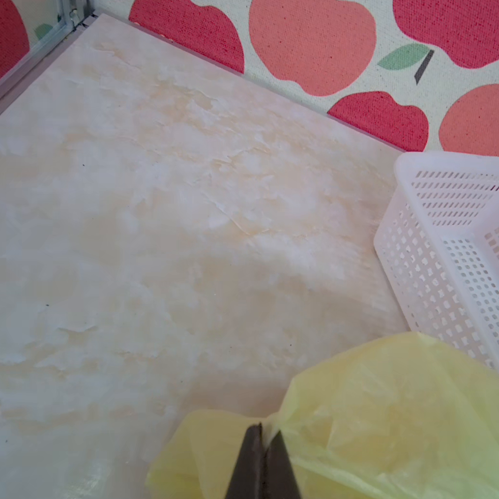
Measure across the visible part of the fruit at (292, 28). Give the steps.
Actual size ≈ 18.7 cm
Opposite edges: (250, 7), (366, 65)
Size in pixels = √((366 - 250)² + (65 - 7)²) = 130 px
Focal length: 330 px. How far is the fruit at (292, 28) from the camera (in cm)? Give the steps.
Depth = focal length × actual size / size in pixels = 330 × 18.7 / 130 = 47.5 cm
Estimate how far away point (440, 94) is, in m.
0.504
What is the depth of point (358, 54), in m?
0.481
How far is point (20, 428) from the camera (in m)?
0.218
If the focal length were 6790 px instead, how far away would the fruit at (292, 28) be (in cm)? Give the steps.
Depth = focal length × actual size / size in pixels = 6790 × 18.7 / 130 = 976.7 cm
